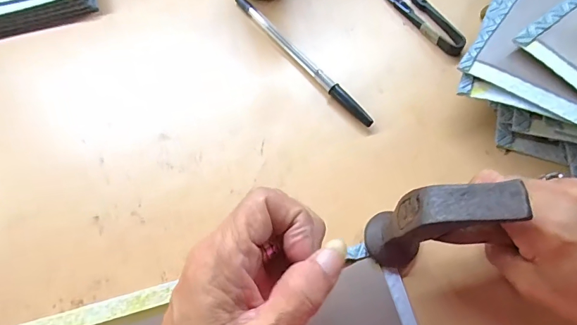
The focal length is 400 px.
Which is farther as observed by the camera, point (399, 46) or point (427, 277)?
point (399, 46)

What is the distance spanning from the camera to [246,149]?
0.272 metres

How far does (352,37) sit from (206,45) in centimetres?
11.5

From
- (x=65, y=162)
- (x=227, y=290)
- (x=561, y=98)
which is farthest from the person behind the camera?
(x=65, y=162)

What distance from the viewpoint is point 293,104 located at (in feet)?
0.931

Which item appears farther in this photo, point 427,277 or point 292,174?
point 292,174

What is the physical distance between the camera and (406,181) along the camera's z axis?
0.261 m

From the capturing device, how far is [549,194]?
184 millimetres

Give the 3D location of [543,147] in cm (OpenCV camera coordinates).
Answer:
(17.8, -1.0, 26.9)

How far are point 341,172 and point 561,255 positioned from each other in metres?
0.131

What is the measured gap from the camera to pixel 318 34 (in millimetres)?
310

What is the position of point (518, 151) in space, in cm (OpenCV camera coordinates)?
(16.0, -0.7, 26.8)

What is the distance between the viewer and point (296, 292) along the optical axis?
0.498 ft

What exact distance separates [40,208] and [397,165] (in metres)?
0.231

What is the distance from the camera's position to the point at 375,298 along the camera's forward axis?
0.236m

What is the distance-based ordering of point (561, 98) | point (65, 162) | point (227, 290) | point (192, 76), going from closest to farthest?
point (227, 290) < point (561, 98) < point (65, 162) < point (192, 76)

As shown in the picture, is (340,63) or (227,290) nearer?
(227,290)

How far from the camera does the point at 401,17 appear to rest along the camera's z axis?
1.023 feet

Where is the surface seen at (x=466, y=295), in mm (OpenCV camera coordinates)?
(105, 79, 234)

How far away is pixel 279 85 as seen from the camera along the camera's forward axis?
29.1cm

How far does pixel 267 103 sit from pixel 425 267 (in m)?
0.152

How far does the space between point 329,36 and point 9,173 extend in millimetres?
242

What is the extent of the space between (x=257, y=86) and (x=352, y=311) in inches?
6.51
